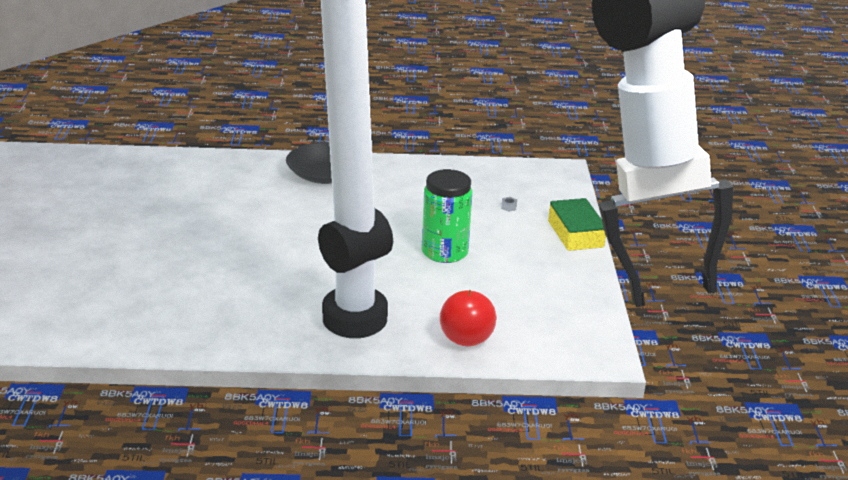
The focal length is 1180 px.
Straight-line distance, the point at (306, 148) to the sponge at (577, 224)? 1.7 ft.
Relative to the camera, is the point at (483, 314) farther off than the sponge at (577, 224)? No.
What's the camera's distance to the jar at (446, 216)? 5.8 ft.
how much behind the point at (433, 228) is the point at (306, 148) 1.0 ft.
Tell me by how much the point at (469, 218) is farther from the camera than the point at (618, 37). 2.4 ft.
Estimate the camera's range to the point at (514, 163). 7.0 ft.
